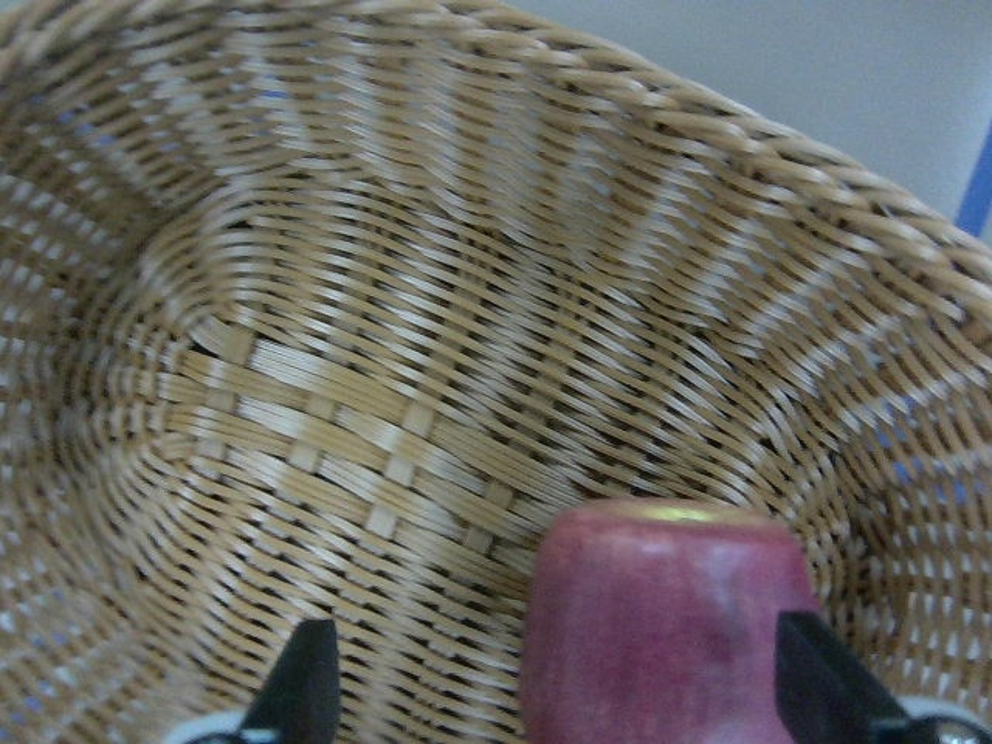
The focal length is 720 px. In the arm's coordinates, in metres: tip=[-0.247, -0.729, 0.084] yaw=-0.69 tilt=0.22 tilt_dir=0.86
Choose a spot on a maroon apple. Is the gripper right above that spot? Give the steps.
Maroon apple: pixel (659, 595)
Spot straight below the gripper: (546, 609)
Offset right in the image ≈ 0.025 m
Offset up in the image ≈ 0.005 m
Image right, in the arm's axes = (cos(yaw), sin(yaw)) = (cos(-0.69), sin(-0.69)) = (0.771, -0.637)
Image up, in the arm's axes = (-sin(yaw), cos(yaw)) = (0.637, 0.771)
Move = offset right × image right + offset up × image up = 0.025 × (0.771, -0.637) + 0.005 × (0.637, 0.771) = (0.022, -0.012) m
Target = tip + move = (-0.247, -0.729) + (0.022, -0.012) = (-0.225, -0.741) m
Distance to move = √(0.022² + (-0.012)²) = 0.025 m
Lined up (within 0.02 m)? 0.025 ≥ 0.02, so no
